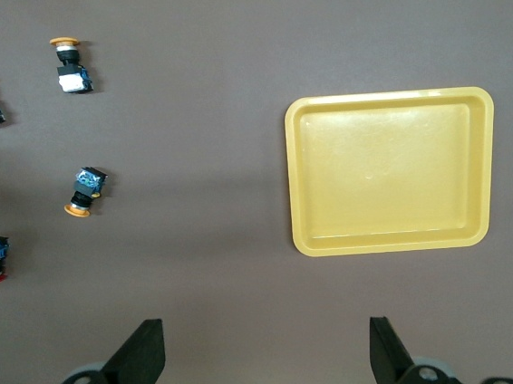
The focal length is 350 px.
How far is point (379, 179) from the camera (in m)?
0.601
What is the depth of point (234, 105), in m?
0.576
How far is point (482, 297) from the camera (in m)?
0.644
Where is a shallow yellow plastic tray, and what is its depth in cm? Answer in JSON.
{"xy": [390, 168], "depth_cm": 59.7}
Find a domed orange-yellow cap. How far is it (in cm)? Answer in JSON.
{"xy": [77, 213], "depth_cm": 58.2}
